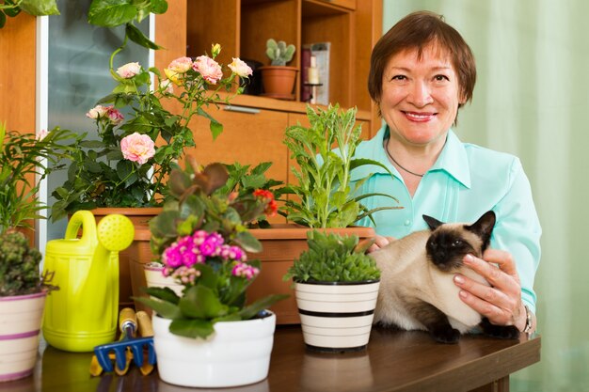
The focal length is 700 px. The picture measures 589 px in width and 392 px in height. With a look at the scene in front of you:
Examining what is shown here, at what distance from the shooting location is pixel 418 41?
5.74 ft

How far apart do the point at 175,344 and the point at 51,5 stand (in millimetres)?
1619

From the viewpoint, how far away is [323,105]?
341 cm

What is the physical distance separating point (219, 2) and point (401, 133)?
1.49 meters

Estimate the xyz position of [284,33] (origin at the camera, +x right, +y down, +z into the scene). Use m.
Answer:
(-0.05, -0.76, 3.31)

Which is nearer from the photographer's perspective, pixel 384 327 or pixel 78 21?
pixel 384 327

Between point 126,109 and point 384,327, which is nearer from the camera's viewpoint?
point 384,327

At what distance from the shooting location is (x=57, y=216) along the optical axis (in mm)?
1414

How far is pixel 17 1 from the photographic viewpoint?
6.89 ft

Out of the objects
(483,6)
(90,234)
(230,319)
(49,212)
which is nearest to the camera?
(230,319)

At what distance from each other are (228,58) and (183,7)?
0.36 metres

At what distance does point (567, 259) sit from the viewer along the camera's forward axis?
307cm

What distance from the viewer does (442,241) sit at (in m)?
1.12

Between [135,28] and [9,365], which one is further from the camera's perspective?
[135,28]

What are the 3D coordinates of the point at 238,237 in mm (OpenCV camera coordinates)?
(-66, 49, 832)

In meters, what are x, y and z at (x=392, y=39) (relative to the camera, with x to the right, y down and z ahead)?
(0.25, -0.40, 1.80)

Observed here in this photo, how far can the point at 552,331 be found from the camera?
3.07 meters

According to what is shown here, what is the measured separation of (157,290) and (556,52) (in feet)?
8.88

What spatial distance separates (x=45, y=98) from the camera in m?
2.27

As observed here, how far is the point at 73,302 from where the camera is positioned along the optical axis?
99cm

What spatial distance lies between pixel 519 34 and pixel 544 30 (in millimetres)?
112

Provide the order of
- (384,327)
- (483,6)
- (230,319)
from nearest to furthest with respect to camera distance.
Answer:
(230,319) → (384,327) → (483,6)

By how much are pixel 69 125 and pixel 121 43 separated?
1.23ft
